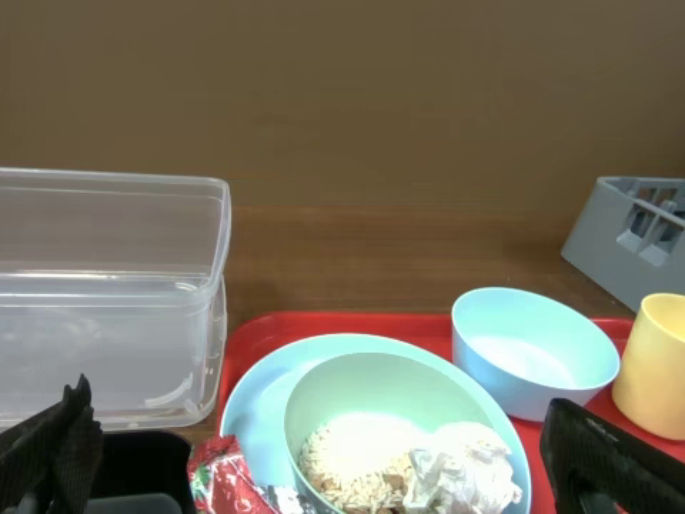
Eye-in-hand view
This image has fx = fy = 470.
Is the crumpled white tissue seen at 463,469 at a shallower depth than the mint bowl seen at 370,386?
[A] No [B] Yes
B

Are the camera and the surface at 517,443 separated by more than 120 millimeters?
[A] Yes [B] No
A

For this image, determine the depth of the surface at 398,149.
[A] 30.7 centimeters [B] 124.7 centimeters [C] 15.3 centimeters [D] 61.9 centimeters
D

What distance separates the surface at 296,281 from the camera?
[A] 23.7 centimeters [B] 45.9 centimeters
B

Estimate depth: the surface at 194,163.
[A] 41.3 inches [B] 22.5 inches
B

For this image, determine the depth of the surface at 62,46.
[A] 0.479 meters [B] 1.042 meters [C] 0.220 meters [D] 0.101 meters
A

